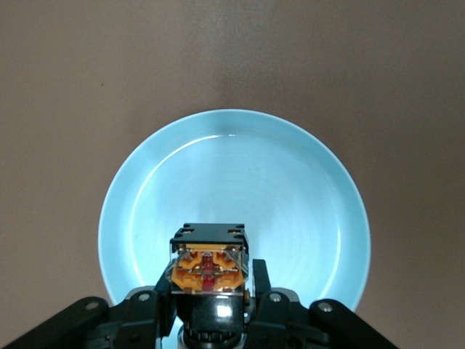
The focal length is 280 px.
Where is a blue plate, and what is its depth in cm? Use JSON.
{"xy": [219, 166], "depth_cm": 20.3}
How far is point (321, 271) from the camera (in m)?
0.203
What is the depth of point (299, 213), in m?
0.202
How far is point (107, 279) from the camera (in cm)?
19.8
